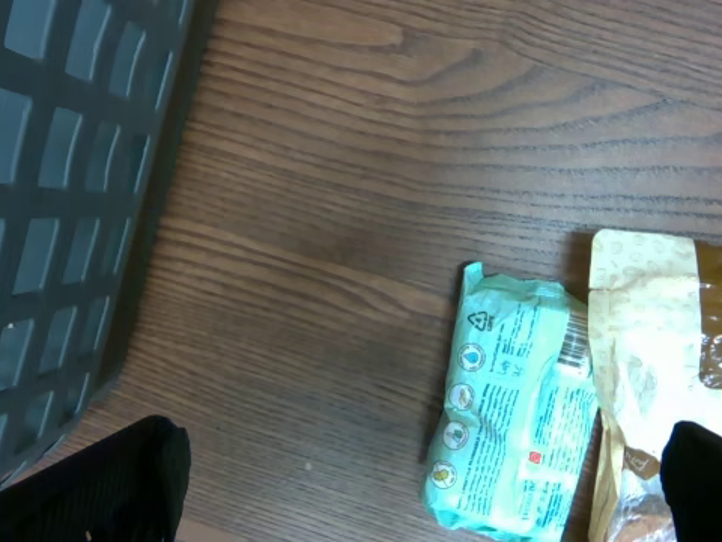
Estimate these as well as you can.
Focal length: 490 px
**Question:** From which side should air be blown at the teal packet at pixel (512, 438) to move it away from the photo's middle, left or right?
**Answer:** left

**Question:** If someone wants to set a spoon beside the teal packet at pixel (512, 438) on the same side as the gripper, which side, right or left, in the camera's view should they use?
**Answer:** left

